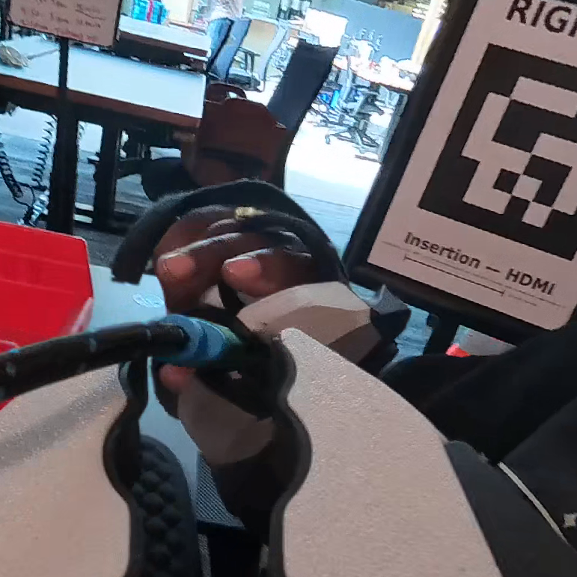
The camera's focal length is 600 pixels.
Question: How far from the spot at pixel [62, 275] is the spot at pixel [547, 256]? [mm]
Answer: 456

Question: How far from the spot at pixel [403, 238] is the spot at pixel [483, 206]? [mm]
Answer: 77

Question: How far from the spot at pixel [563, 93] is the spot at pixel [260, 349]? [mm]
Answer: 548

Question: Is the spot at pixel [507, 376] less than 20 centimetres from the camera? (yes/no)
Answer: no

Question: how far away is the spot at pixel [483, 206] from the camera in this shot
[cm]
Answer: 62.2

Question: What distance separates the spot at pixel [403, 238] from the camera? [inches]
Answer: 25.1

